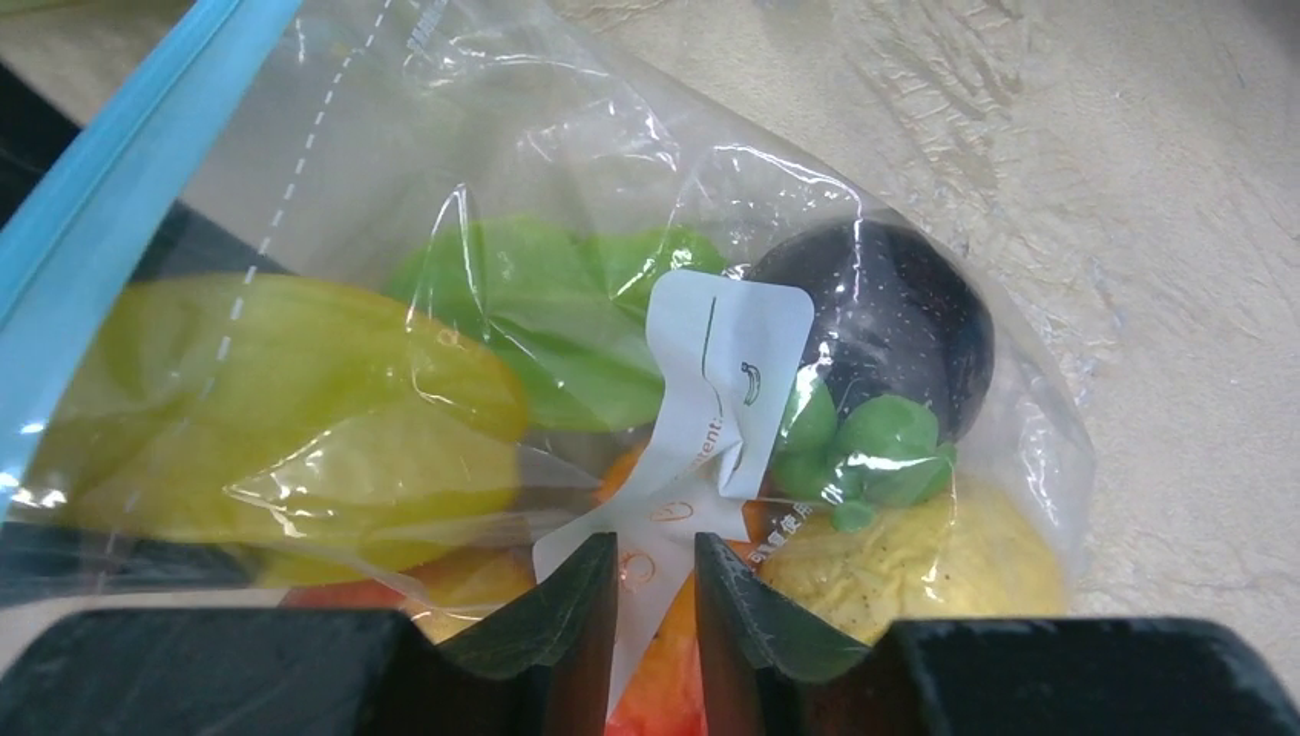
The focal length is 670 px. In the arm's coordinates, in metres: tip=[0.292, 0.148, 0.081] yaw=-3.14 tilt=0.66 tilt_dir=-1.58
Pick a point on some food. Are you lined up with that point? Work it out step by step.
Food: pixel (285, 422)
Where the gripper would land if lowered vertically: (651, 540)
Gap right in the image ≈ -0.064 m
Gap up in the image ≈ 0.030 m
Image right, in the arm's axes = (cos(yaw), sin(yaw)) = (cos(-3.14), sin(-3.14)) = (-1.000, -0.002)
Image up, in the arm's axes = (-sin(yaw), cos(yaw)) = (0.002, -1.000)
Move = gap right * image right + gap up * image up = -0.064 * (-1.000, -0.002) + 0.030 * (0.002, -1.000) = (0.064, -0.030) m
New position = tip + move = (0.292, 0.148) + (0.064, -0.030) = (0.356, 0.118) m
Length of the move = sqrt(0.064^2 + (-0.030)^2) = 0.071 m
Lined up (within 0.02 m)? 0.071 >= 0.02, so no
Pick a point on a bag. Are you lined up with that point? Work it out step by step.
Bag: pixel (529, 318)
Where the gripper would land if lowered vertically: (651, 540)
Gap right in the image ≈ -0.027 m
Gap up in the image ≈ 0.049 m
Image right, in the arm's axes = (cos(yaw), sin(yaw)) = (cos(-3.14), sin(-3.14)) = (-1.000, -0.002)
Image up, in the arm's axes = (-sin(yaw), cos(yaw)) = (0.002, -1.000)
Move = gap right * image right + gap up * image up = -0.027 * (-1.000, -0.002) + 0.049 * (0.002, -1.000) = (0.027, -0.049) m
New position = tip + move = (0.292, 0.148) + (0.027, -0.049) = (0.319, 0.099) m
Length of the move = sqrt(0.027^2 + (-0.049)^2) = 0.056 m
Lined up (within 0.02 m)? 0.056 >= 0.02, so no
